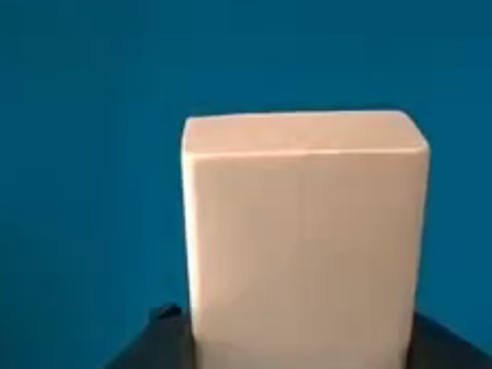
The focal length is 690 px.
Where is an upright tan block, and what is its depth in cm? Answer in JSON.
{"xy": [303, 310], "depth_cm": 8.9}
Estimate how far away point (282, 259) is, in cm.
8.6
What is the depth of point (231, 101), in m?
0.18
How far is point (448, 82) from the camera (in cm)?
18.1
